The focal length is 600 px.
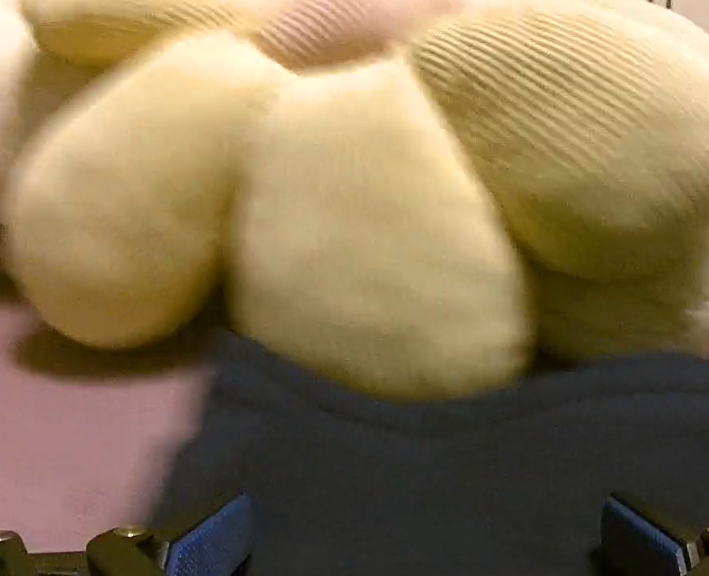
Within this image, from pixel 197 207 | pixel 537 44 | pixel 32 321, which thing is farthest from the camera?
pixel 32 321

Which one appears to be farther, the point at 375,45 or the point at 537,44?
the point at 375,45

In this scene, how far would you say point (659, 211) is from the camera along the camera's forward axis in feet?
0.821

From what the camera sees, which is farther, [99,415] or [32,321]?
[32,321]

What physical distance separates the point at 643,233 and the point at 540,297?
0.062m

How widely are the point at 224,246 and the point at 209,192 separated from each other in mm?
31

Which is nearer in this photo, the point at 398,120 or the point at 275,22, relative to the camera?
the point at 398,120

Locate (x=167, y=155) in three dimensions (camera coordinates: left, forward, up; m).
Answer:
(0.101, 0.312, 0.072)

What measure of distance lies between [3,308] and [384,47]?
0.357 m

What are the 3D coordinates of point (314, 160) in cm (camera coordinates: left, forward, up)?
(2.0, 29.3, 6.3)

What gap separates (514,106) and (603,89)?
0.142 ft

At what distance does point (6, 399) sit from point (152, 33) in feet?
0.795

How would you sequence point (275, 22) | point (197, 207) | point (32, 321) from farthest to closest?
point (32, 321)
point (275, 22)
point (197, 207)

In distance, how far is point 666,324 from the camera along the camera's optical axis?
0.273m

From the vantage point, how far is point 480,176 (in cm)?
27.9

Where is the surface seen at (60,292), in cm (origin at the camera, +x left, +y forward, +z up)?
(17.2, 32.4, 0.1)

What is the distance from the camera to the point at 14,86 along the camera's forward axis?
401 mm

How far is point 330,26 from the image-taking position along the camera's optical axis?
1.111ft

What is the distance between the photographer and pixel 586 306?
11.13 inches

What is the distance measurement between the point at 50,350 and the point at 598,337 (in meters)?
0.337

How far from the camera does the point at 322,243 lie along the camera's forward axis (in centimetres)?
28.1

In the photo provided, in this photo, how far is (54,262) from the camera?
318mm

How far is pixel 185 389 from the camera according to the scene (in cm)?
32.3
